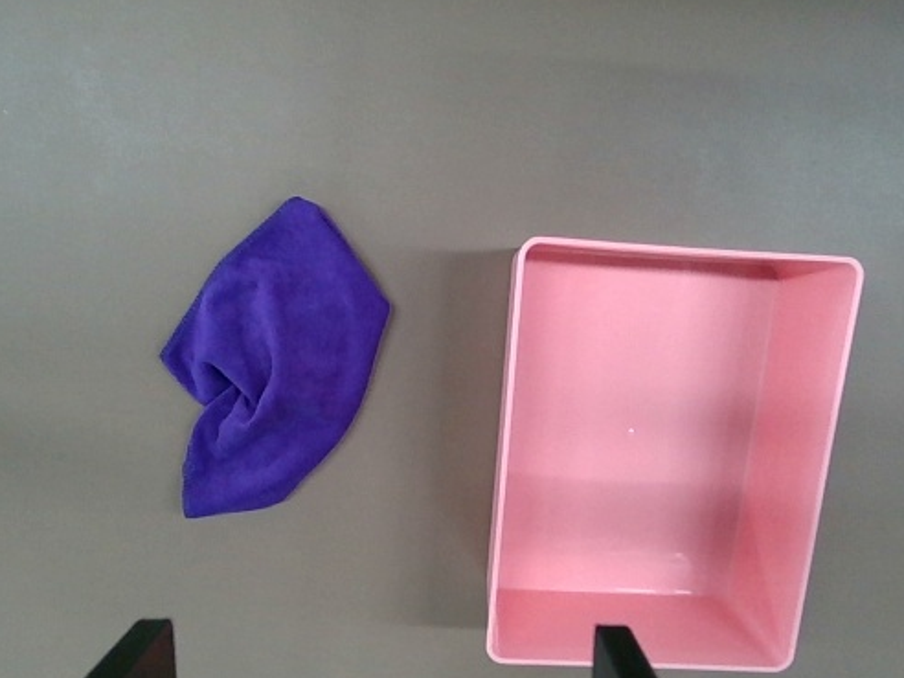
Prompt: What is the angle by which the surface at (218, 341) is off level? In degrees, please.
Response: 18°

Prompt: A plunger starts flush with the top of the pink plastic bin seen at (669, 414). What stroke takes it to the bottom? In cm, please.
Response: 9 cm

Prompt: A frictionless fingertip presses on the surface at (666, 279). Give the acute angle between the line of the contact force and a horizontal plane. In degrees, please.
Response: 89°

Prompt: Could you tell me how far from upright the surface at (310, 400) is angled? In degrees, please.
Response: 73°

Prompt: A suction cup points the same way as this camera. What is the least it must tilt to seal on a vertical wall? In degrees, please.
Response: 81°

